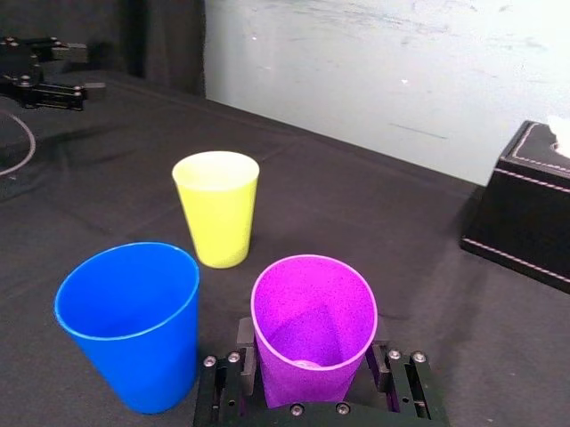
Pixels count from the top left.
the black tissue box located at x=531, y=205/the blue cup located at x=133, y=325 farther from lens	the black tissue box
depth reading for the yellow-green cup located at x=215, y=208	25.0 cm
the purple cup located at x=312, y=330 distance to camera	19.7 cm
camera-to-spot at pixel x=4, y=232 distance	31.8 cm
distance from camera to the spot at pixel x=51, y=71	75.1 cm
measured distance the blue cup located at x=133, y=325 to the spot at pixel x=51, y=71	78.3 cm
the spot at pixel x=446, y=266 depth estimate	31.2 cm
